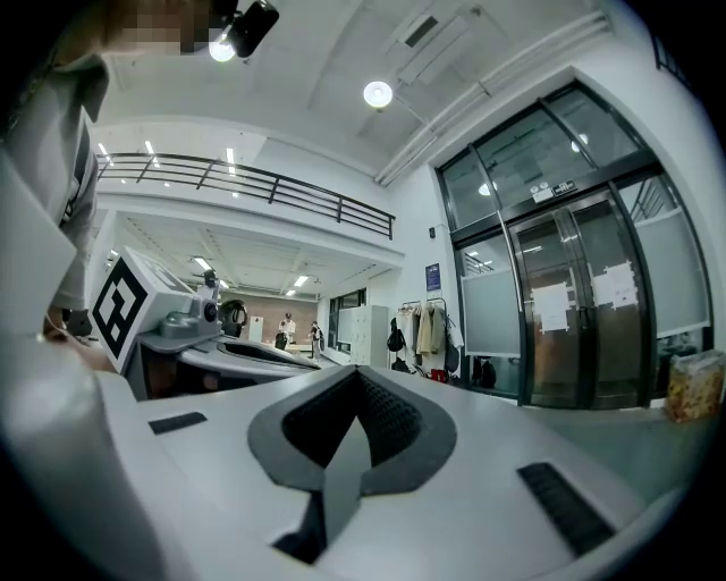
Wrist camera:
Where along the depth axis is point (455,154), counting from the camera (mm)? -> Around 2916 millimetres.
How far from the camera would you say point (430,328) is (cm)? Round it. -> I'd say 226 centimetres.
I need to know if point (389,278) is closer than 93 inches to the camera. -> No.
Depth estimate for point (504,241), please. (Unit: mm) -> It's roughly 2134 millimetres from the lens.
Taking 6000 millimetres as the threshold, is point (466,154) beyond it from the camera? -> No.
